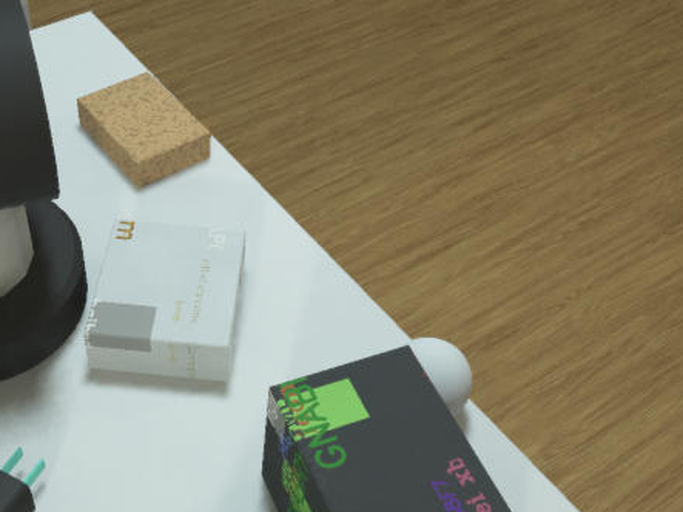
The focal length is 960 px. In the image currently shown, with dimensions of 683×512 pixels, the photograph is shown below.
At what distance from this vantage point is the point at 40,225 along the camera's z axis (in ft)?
1.663

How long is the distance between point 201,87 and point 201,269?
49.07 inches

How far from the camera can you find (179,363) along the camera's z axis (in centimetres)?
48.3

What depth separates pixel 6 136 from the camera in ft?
1.284

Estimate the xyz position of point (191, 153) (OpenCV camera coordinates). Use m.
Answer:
(-0.093, -0.064, 0.594)

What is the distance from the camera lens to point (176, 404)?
48.1 cm

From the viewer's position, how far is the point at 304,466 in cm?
38.6

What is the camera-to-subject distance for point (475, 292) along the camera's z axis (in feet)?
4.713

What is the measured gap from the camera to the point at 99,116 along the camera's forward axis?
1.945ft

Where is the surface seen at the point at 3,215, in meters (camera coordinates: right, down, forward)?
(-0.159, -0.019, 0.444)

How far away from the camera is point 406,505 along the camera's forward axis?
37.4 cm

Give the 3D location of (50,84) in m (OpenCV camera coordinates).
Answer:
(-0.197, -0.117, 0.643)

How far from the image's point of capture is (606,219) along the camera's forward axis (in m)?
1.572
